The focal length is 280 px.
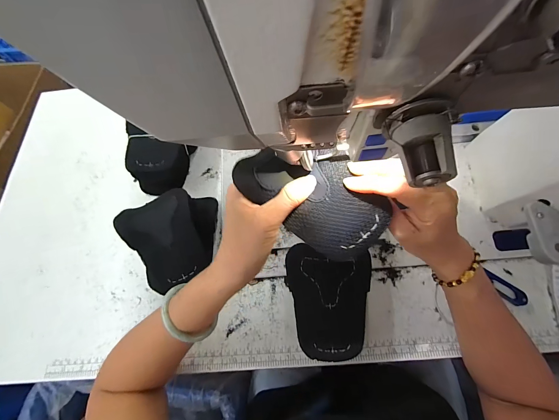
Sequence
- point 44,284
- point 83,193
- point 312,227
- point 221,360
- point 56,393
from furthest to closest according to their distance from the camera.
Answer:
point 56,393
point 83,193
point 44,284
point 221,360
point 312,227

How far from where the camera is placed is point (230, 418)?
491 millimetres

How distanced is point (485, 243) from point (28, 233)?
0.688 metres

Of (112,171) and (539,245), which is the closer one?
(539,245)

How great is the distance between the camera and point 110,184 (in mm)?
501

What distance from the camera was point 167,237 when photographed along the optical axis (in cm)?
38.2

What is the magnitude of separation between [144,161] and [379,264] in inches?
14.77

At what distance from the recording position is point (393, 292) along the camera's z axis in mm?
381

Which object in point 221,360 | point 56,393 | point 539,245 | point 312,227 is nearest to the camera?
point 312,227

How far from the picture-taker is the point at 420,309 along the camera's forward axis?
36.8cm

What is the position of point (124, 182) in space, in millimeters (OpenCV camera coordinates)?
(-265, -48, 499)

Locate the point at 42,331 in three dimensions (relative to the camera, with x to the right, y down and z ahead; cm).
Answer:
(-34.0, 17.5, 41.9)

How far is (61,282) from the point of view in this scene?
441mm

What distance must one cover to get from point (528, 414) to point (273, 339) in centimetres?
27.8

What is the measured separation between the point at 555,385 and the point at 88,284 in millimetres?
598

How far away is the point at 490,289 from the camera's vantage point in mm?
277

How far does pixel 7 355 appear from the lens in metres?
0.406

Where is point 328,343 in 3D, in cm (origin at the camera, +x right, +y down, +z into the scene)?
(5.8, 15.4, 32.4)

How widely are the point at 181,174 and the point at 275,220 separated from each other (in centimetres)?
30.3

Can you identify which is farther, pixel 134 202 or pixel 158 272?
pixel 134 202

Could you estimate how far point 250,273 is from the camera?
0.817 ft

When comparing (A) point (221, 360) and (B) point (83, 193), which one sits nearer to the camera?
(A) point (221, 360)

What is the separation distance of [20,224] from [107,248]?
0.512 feet
